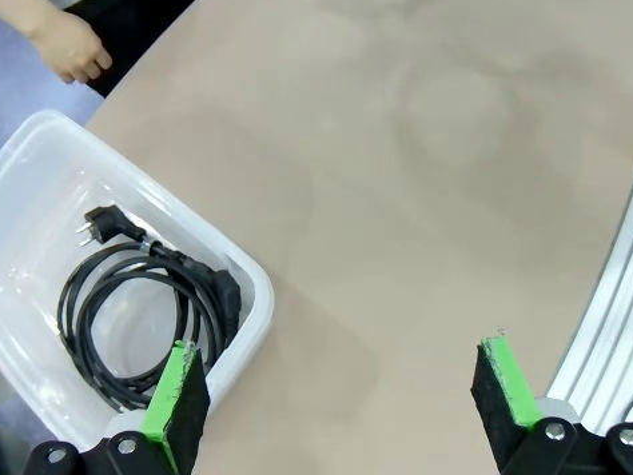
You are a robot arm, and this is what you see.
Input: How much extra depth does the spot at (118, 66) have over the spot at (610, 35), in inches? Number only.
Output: 9.6
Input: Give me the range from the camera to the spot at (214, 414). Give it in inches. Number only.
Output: 16.9
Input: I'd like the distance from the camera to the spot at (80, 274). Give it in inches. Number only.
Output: 18.0
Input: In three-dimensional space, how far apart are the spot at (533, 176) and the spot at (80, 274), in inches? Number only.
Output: 18.8
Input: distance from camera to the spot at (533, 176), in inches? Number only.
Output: 18.3
